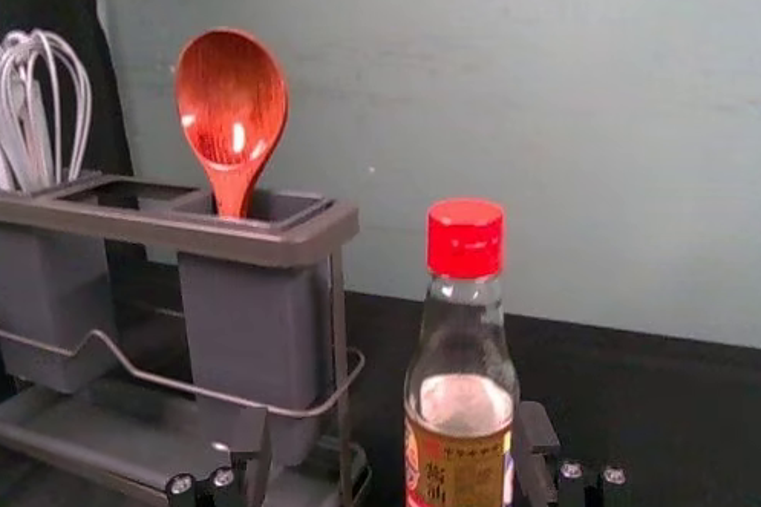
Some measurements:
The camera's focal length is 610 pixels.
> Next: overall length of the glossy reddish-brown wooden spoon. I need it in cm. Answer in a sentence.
The maximum extent of the glossy reddish-brown wooden spoon is roughly 8.4 centimeters.
